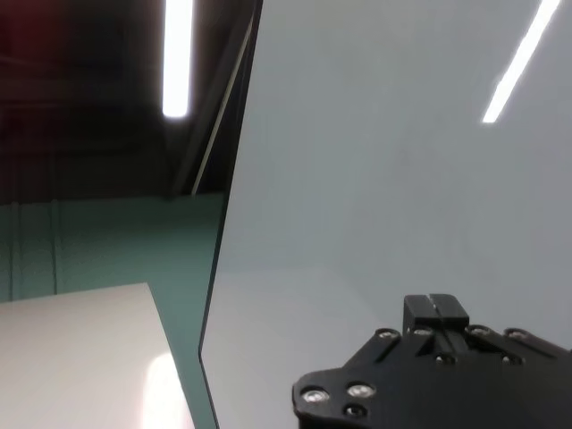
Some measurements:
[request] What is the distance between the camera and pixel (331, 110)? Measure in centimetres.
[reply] 43.0 centimetres.
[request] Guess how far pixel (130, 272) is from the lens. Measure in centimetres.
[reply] 195.1 centimetres.
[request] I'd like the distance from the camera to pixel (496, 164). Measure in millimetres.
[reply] 270 millimetres.
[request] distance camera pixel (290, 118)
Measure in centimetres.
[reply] 50.7 centimetres.
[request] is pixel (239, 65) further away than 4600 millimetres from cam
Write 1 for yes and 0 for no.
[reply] 0
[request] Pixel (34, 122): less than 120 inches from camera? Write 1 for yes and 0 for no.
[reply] 1
